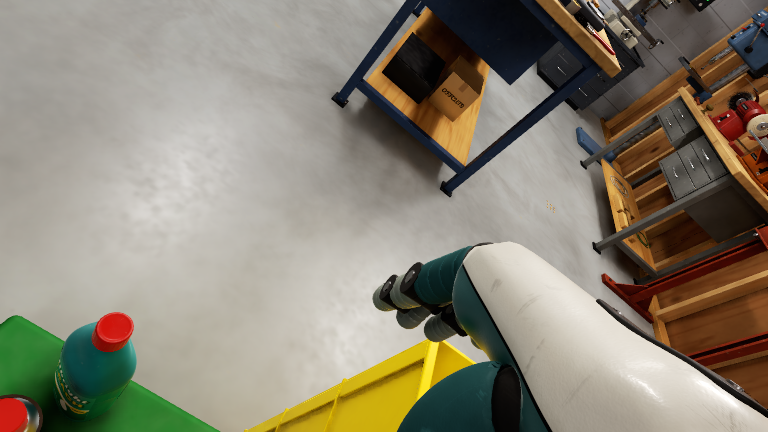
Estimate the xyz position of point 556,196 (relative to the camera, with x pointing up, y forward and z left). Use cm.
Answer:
(13.7, 293.0, -121.4)

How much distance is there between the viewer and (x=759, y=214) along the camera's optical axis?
2.383 meters

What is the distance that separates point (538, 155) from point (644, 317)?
1.311 m

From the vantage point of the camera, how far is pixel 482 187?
2351 millimetres

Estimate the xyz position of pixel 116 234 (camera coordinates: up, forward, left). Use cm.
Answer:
(-4.7, 105.9, 68.0)

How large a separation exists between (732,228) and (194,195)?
9.762ft

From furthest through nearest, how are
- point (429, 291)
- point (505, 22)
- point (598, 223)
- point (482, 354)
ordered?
point (598, 223) > point (505, 22) > point (482, 354) > point (429, 291)

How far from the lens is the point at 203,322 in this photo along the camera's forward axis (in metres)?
1.071

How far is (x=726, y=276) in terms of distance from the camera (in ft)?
8.643

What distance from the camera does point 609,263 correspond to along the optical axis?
285.8cm

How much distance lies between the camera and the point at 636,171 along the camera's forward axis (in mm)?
3857

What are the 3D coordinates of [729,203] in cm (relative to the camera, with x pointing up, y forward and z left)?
(7.3, 243.7, -202.4)

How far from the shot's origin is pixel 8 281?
2.889 ft

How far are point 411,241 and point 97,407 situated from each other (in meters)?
1.298

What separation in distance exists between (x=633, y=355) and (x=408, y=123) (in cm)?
189.6

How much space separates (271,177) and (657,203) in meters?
3.394

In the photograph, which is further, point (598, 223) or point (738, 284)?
point (598, 223)

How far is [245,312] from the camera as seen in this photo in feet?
3.776

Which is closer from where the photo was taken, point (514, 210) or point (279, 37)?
point (279, 37)

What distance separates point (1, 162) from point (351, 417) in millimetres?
1065

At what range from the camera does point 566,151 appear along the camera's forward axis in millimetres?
3603

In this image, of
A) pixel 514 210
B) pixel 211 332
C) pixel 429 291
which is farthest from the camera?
pixel 514 210

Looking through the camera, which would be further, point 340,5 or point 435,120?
point 340,5
